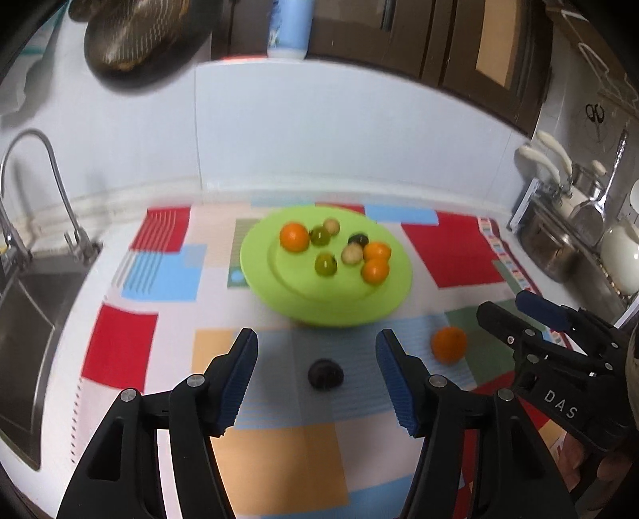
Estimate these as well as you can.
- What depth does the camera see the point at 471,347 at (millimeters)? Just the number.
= 247
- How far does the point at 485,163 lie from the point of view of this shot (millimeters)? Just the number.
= 387
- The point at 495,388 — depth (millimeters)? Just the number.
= 207
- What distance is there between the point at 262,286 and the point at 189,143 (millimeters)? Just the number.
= 251
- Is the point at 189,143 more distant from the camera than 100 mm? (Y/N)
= Y
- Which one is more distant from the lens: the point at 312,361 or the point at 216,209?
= point at 216,209
